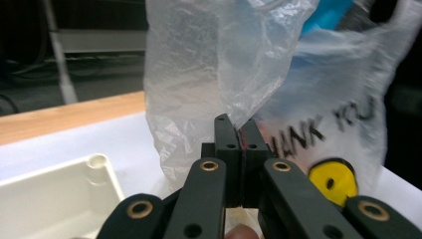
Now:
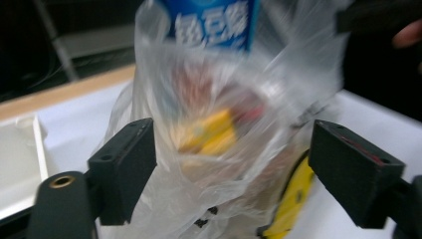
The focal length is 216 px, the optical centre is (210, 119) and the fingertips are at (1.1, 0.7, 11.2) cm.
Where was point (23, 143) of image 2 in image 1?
[84, 181]
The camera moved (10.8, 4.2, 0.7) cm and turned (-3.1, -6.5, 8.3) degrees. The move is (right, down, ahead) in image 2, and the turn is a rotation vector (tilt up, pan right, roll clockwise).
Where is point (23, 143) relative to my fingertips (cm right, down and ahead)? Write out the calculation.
Match in image 1: (84, 181)
Lens distortion: small
Corrected for the turn = (84, 181) rotated by (3.1, 6.5, -8.3) degrees = (125, 180)
Shift in x = 125 - 23 = 102 px
Pixels from centre = 125 - 210 = -85 px
Depth = (focal length * move right - pixels from centre * move ahead) / shift = (216 * 10.8 - (-85) * 0.7) / 102 = (2332.8 - (-59.5)) / 102 = 2392.3 / 102 = 23.5 cm
Right of the camera ≈ -20.6 cm
Down from the camera ≈ 2.7 cm
From the fingertips = (right, down, depth) - fingertips = (-20.6, 2.7, 23.5) - (1.1, 0.7, 11.2) = (-21.7, 2.0, 12.3) cm
Between the fingers? no
